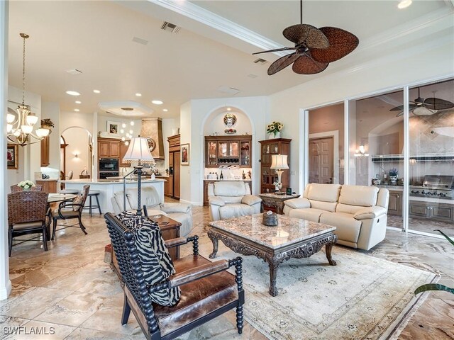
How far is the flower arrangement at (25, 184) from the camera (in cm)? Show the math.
Endpoints: (18, 186), (33, 182)
True size ~ 26.2 cm
Apparent size = sqrt((33 - 18)**2 + (186 - 182)**2) = 16 px
Focal length ~ 220 px
Depth = focal length * true size / apparent size = 220 * 26.2 / 16 = 360.2 cm
